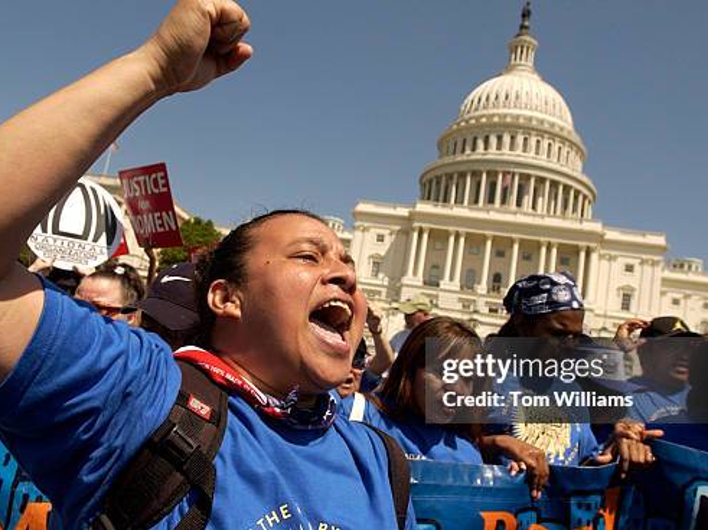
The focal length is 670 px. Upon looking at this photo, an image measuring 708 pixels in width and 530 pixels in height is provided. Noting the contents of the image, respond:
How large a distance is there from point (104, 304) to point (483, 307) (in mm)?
59010

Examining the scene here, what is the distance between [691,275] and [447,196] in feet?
92.8

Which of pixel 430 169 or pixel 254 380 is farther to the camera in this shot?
pixel 430 169

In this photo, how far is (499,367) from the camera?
132 inches

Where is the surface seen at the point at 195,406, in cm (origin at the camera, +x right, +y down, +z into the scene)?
(-32, 29, 134)

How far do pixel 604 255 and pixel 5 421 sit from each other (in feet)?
233

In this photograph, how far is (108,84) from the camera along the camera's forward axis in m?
1.13

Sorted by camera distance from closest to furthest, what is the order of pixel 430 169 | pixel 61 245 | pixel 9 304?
pixel 9 304 < pixel 61 245 < pixel 430 169

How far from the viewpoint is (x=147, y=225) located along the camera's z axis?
7886mm

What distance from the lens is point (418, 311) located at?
7.24 m

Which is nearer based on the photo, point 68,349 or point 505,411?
point 68,349

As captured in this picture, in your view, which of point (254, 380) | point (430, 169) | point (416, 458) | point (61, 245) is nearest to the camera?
point (254, 380)

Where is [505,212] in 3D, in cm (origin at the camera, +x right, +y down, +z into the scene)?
(1522, -527, 6726)

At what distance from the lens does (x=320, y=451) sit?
4.99 ft

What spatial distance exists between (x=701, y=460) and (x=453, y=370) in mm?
1125

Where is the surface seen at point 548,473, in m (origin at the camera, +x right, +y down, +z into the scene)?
(0.85, 0.92, 2.91)

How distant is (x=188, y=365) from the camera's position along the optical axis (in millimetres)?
1498

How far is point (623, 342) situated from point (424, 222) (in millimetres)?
62950

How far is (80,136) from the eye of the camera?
108cm

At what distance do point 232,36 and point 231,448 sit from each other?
0.83 m

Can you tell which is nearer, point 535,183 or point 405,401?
point 405,401

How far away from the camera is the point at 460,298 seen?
62444 mm

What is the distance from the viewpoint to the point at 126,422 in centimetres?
124
